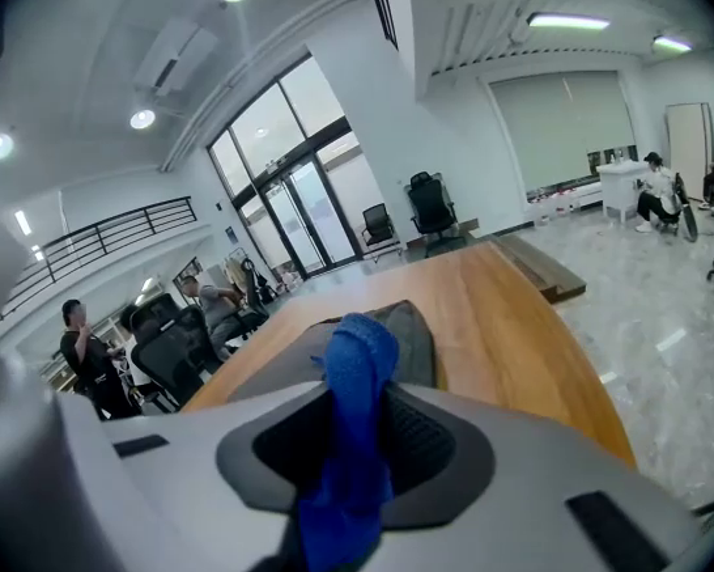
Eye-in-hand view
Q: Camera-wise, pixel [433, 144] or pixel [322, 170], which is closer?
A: pixel [433, 144]
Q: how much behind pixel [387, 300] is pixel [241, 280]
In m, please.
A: 3.95 m
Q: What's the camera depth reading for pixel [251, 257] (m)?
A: 4.69 m
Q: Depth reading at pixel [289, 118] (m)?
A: 3.26 m
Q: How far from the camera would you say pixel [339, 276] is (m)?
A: 3.97 m
